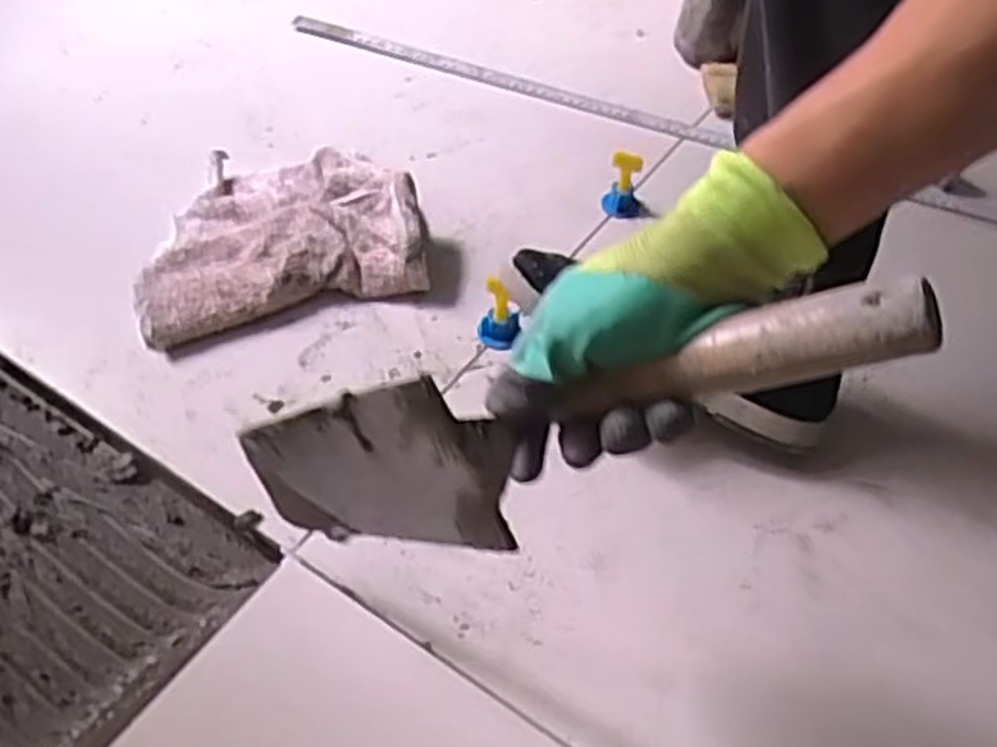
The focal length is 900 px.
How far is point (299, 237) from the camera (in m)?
0.702
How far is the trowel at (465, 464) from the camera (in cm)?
41.1
